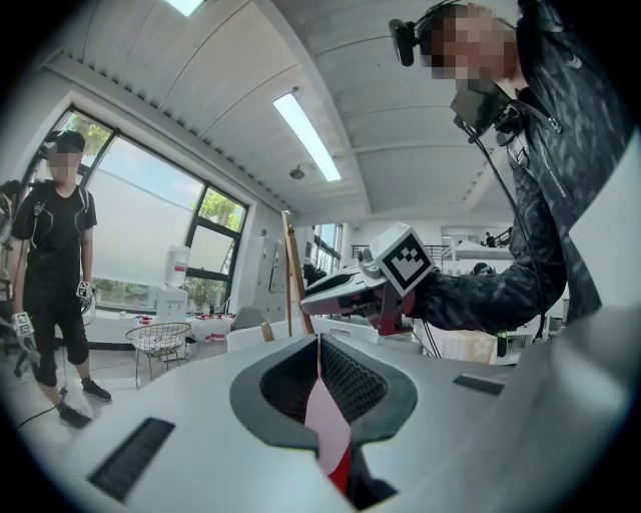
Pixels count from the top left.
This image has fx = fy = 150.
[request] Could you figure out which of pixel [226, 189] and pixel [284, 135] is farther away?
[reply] pixel [226, 189]
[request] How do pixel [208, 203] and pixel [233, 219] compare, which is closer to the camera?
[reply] pixel [208, 203]
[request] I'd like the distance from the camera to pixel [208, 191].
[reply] 2.26 meters
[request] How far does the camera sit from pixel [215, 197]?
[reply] 2.41 meters
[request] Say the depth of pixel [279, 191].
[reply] 3.04 meters
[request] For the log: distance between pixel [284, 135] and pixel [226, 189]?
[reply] 1.56 meters
